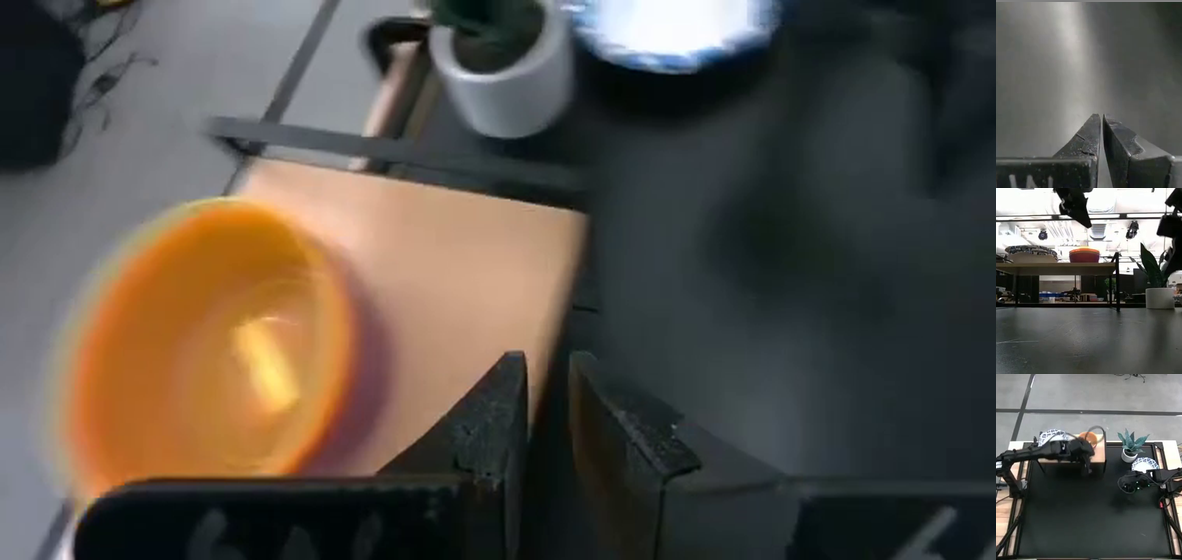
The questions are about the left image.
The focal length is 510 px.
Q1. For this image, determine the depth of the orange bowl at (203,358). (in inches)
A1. It's 8.8 in away.

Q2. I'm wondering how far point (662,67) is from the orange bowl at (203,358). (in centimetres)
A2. Approximately 35.4 cm.

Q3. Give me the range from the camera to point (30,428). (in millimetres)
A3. Roughly 1311 mm from the viewpoint.

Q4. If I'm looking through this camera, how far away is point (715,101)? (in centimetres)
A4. I'd say 39.8 cm.

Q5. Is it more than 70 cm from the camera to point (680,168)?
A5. no

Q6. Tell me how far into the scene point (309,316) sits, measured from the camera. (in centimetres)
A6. Point (309,316) sits about 23.1 cm away.

